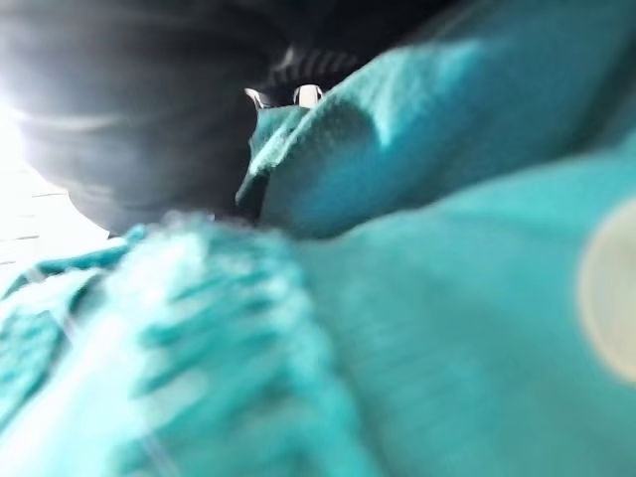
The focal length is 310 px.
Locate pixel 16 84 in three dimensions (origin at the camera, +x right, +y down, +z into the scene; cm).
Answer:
(-8.7, -5.1, 9.4)

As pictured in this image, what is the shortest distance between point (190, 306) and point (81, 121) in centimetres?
4.8

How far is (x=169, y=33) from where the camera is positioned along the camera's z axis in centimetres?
6.7

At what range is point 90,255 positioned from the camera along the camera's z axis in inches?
1.85

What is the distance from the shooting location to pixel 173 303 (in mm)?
36

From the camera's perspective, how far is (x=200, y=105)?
6.2cm

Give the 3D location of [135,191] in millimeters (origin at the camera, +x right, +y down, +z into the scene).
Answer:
(-36, -13, 68)

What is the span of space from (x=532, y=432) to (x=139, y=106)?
0.285 ft

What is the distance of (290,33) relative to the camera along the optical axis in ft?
0.222

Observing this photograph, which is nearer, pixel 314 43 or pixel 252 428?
pixel 252 428

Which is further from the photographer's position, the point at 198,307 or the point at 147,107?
the point at 147,107

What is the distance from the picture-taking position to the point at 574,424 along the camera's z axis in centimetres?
4.8

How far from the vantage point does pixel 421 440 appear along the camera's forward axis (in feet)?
0.112

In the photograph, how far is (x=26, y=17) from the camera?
0.163 ft

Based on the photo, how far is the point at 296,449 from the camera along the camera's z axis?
0.034 m

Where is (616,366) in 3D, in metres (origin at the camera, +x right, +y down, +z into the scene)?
(0.056, 0.020, 0.054)

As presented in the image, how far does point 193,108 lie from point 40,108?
0.026m

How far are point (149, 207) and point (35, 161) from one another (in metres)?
0.023

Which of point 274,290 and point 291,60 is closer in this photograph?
point 274,290
